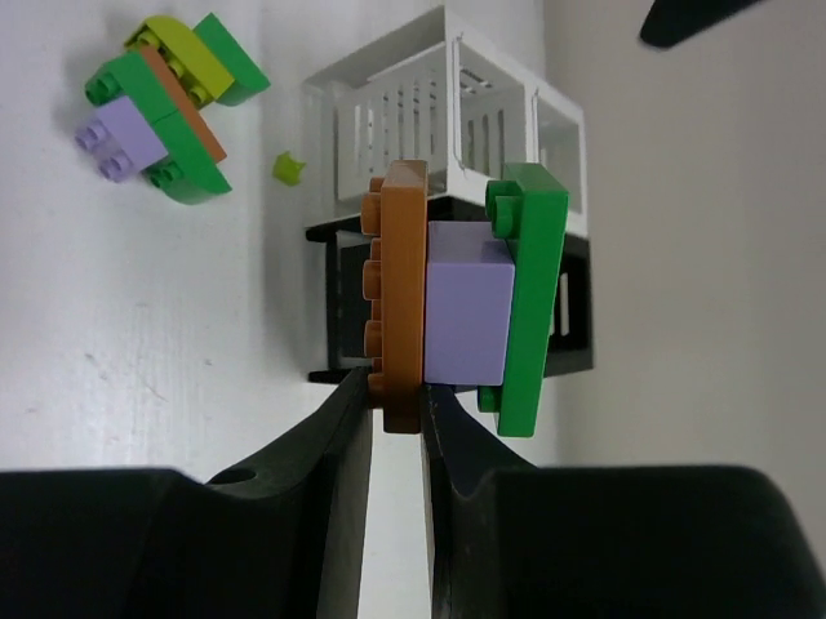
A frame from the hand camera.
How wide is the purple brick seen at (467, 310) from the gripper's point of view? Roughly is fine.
19 mm
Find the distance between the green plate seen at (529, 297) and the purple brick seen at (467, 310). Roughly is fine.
14 mm
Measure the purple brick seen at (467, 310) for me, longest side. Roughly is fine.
42 mm
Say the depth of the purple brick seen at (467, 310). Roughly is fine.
115 mm
